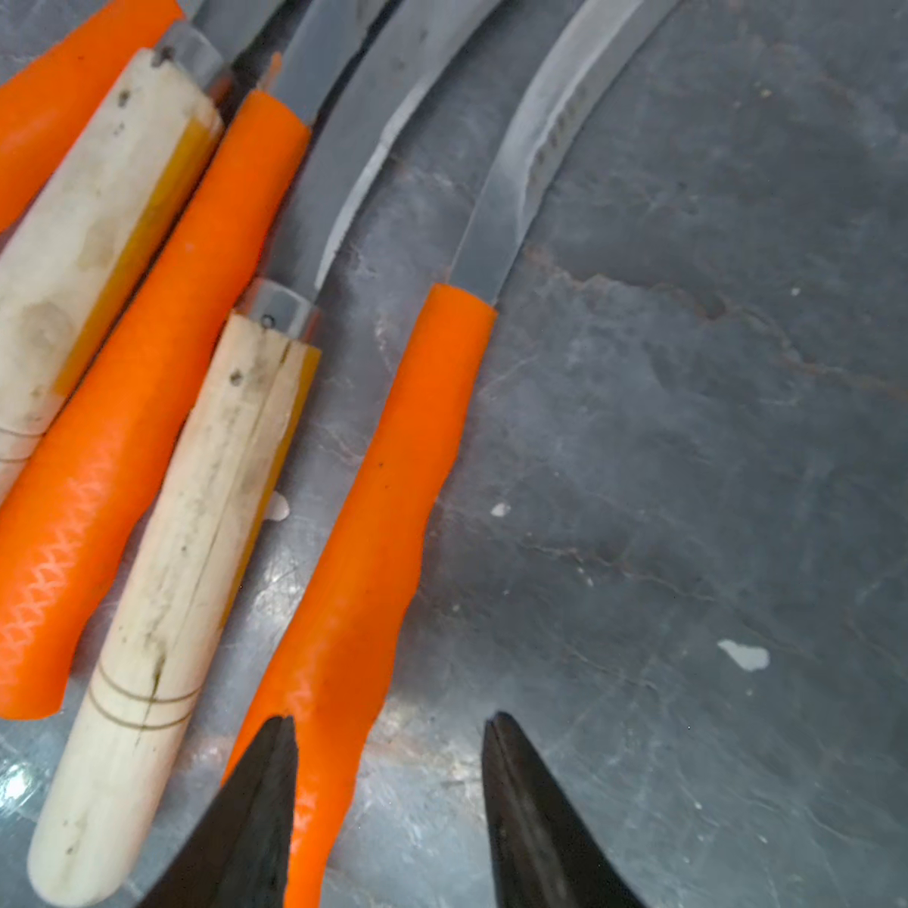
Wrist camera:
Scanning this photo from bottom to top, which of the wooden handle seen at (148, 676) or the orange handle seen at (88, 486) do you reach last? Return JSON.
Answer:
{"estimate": "the orange handle"}
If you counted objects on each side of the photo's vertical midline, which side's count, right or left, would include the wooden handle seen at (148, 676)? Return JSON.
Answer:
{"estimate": "left"}
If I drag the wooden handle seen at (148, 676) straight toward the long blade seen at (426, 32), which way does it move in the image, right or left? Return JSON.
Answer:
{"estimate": "right"}
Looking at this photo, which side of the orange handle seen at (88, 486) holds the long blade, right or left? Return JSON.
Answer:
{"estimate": "right"}
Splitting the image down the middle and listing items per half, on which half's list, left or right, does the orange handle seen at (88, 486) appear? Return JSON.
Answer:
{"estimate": "left"}
